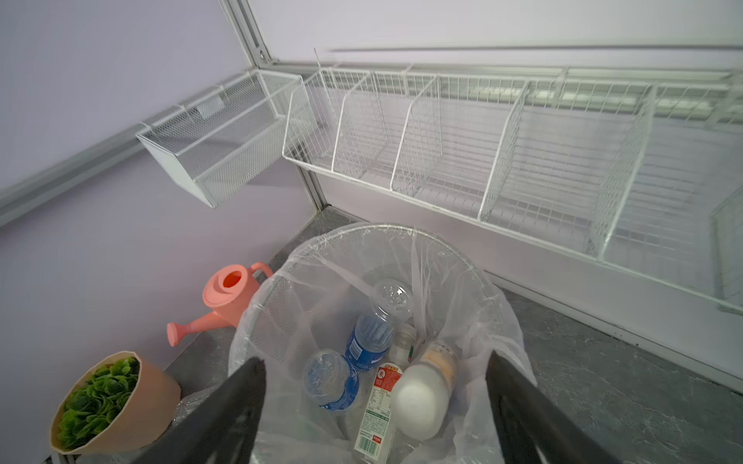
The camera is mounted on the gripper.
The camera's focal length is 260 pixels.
**From the image, estimate how long the blue-capped bottle at (x=380, y=321) really is. Reply in plain English.**
Around 13.9 centimeters long.

